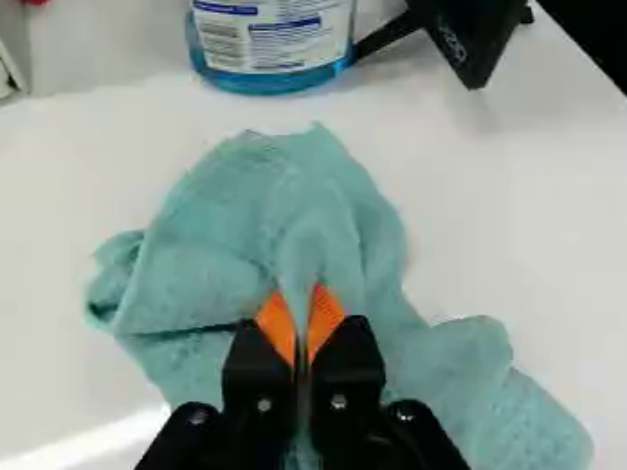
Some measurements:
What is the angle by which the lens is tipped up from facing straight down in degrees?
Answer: 27°
